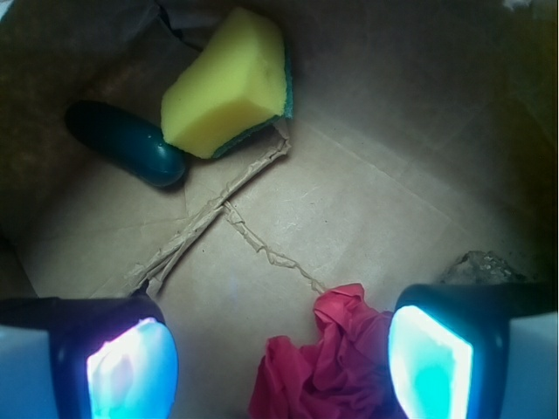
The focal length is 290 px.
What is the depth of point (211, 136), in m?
0.12
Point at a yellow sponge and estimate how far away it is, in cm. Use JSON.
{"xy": [231, 89], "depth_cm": 10.3}
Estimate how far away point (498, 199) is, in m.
0.12
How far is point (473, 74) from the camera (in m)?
0.10
